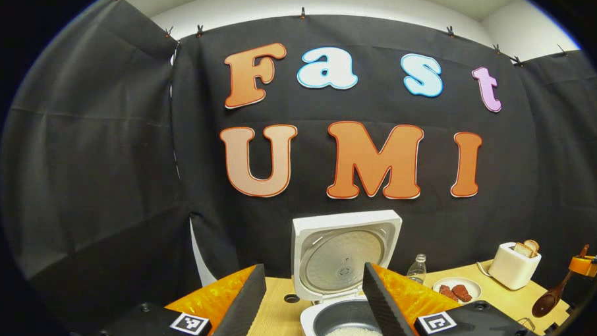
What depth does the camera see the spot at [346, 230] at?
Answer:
Approximately 13.6 in.
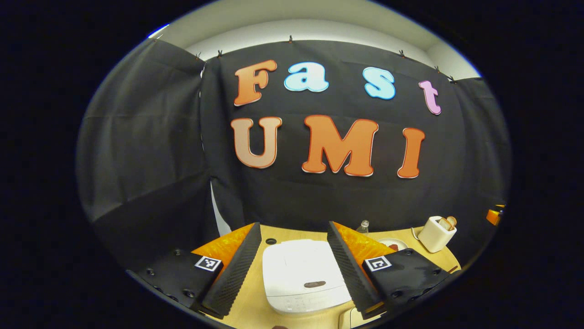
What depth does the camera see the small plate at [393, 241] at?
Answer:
Approximately 20.5 in.
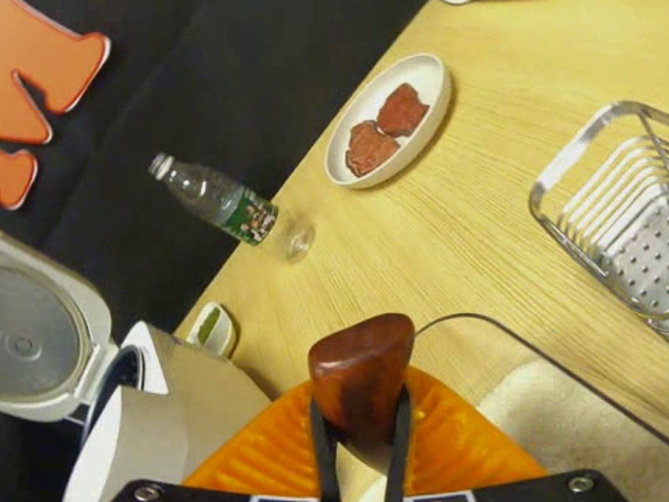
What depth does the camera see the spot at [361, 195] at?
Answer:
Approximately 20.9 in.
